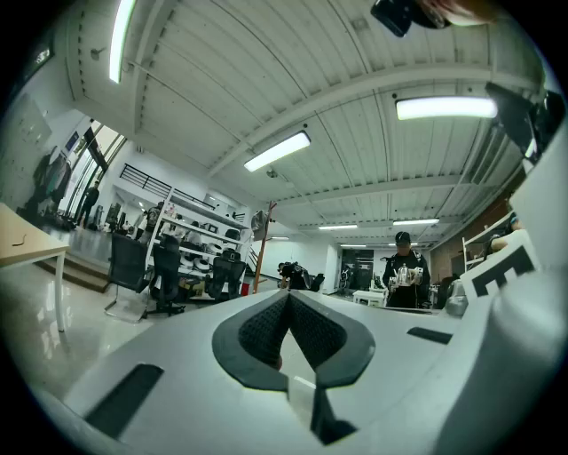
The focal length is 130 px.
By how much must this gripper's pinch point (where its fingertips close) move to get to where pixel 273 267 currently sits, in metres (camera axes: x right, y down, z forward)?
(-0.590, 1.926, 6.105)

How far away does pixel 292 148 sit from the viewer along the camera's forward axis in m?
1.448

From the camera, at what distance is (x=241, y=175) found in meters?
2.743

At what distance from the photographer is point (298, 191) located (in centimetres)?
286.8

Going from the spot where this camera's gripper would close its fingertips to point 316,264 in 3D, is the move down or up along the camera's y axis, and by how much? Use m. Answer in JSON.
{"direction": "down", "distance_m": 1.472}

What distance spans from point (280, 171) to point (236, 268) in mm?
1869

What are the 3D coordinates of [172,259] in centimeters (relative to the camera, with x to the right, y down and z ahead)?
(-123.0, 36.3, 117.8)

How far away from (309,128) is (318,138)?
7.38 inches

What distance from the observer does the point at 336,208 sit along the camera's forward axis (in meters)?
3.343

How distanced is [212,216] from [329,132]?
2.593 metres

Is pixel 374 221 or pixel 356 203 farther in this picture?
pixel 374 221

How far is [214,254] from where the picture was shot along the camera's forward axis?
2.433 m

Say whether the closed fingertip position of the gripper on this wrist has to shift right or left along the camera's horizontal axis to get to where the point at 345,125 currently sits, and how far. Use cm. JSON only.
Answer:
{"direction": "right", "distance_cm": 71.5}

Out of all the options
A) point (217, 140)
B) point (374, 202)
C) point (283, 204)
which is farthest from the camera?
point (283, 204)

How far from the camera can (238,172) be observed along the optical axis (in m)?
2.660

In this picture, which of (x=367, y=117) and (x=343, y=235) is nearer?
(x=367, y=117)

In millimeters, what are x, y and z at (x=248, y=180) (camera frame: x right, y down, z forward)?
(-865, -1044, 2907)

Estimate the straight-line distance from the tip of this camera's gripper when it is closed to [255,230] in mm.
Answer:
992

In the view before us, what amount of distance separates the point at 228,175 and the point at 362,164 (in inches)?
106.49

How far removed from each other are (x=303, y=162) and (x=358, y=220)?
8.894ft

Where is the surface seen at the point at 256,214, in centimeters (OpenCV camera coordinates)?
(-25.5, -10.2, 112.2)

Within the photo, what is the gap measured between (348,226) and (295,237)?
2959mm

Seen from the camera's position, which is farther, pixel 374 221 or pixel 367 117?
pixel 374 221

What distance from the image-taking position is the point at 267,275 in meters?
6.245

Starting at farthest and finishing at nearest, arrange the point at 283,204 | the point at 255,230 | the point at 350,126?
the point at 283,204 > the point at 350,126 > the point at 255,230

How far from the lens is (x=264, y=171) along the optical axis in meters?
2.482

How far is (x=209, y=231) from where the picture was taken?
236.9 centimetres
